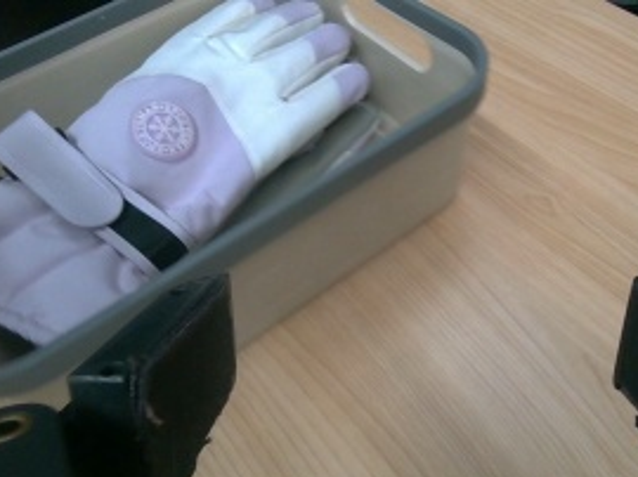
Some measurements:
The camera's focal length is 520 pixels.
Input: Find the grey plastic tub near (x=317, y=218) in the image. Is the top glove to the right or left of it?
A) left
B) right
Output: A
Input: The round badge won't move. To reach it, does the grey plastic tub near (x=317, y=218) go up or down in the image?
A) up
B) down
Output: A
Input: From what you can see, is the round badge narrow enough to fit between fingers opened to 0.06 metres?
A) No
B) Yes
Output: B
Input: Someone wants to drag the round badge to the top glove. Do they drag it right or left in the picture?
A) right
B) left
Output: B
